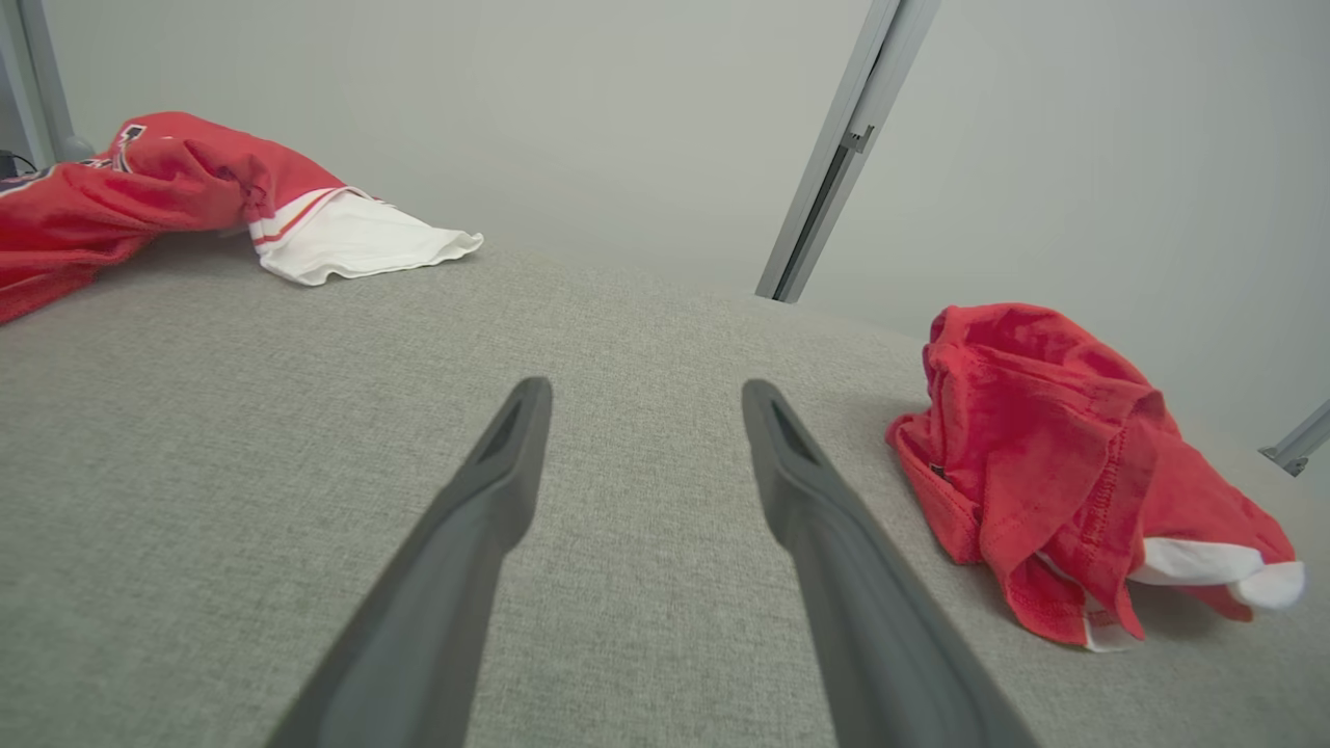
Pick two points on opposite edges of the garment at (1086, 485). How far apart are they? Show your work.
Real span: about 9.9 cm
Edge pixels: (992, 571), (1169, 410)
Span in pixels = sqrt((1169 - 992)^2 + (571 - 410)^2) = 239 px
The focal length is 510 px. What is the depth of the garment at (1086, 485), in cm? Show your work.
Distance = focal length * real span / span in pixels = 510 * 9.9 / 239 = 21.1 cm
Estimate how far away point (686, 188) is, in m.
0.690
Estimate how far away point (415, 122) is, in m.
0.647
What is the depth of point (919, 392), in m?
0.358
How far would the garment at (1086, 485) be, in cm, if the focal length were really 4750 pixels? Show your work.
Distance = focal length * real span / span in pixels = 4750 * 9.9 / 239 = 196.8 cm
